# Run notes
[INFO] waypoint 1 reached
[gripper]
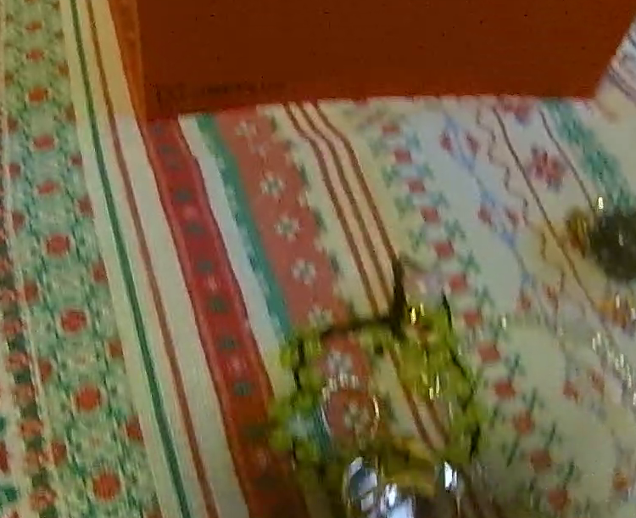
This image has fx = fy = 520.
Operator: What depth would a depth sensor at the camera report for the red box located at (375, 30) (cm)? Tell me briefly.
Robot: 18.8 cm or so.
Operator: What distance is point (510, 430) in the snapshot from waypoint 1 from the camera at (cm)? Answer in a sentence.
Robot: The depth is 15.2 cm.
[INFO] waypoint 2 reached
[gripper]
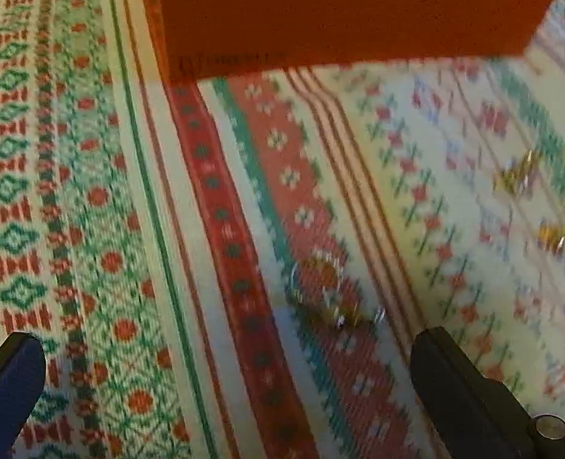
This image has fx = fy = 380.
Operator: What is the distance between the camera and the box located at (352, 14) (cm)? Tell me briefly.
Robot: 15.1 cm, roughly.
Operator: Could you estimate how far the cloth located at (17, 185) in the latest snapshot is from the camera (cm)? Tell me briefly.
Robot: About 13.3 cm from the camera.
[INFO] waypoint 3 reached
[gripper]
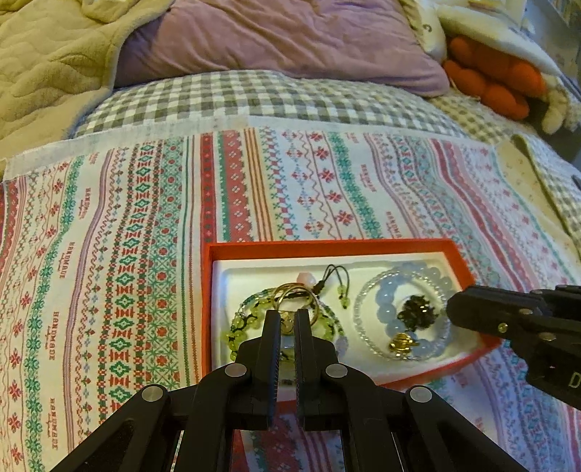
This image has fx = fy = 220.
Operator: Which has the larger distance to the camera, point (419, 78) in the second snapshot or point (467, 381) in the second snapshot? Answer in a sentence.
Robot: Point (419, 78) in the second snapshot is the farther one.
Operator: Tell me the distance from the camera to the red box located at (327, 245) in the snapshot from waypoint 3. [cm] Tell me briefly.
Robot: Around 16.2 cm.
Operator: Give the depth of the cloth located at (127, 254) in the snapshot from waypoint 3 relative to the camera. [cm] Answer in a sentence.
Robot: The camera is 19.1 cm from the cloth located at (127, 254) in the snapshot from waypoint 3.
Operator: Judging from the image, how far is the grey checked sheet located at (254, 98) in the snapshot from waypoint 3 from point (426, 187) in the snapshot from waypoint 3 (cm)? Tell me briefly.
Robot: Straight line: 27.0 cm.
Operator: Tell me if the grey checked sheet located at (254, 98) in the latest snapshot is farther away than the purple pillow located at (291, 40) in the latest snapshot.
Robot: No.
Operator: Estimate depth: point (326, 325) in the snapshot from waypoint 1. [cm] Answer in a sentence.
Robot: I'd estimate 16.0 cm.
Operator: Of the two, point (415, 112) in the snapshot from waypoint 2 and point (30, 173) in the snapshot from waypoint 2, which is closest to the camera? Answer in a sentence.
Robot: Point (30, 173) in the snapshot from waypoint 2 sits closer.
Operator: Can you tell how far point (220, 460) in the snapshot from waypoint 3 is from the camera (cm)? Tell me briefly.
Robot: 4.2 cm or so.
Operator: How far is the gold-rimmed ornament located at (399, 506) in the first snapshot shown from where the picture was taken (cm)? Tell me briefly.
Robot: Maybe 13.7 cm.
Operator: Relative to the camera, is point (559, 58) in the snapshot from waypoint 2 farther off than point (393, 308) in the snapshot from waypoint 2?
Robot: Yes.
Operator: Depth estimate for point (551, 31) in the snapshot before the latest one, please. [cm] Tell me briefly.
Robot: Roughly 21.2 cm from the viewpoint.
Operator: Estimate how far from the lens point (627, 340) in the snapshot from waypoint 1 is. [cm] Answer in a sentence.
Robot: It's about 17.5 cm away.
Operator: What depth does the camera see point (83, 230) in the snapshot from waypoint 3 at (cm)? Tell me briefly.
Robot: Maybe 20.1 cm.
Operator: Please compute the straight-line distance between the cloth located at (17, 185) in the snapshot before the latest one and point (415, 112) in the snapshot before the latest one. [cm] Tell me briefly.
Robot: Just about 15.6 cm.
